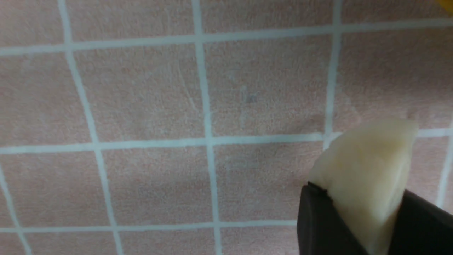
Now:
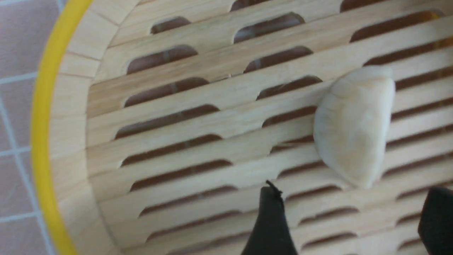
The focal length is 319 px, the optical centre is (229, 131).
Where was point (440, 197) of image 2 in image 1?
on the gripper
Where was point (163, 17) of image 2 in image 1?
out of view
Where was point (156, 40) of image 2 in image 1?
out of view
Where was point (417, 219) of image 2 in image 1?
on the gripper
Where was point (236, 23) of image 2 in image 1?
out of view
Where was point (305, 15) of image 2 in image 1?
out of view
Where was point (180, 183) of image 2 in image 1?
out of view
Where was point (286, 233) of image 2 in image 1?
on the gripper
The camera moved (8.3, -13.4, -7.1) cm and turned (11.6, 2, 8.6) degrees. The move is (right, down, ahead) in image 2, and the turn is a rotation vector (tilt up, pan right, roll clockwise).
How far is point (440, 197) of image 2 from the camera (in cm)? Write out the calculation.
Match in image 1: it moves with the camera, so can't triangulate
Estimated depth ≈ 10.5 cm
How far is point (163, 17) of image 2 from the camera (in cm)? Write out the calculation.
Match in image 1: out of view, so can't triangulate
Estimated depth ≈ 16.3 cm
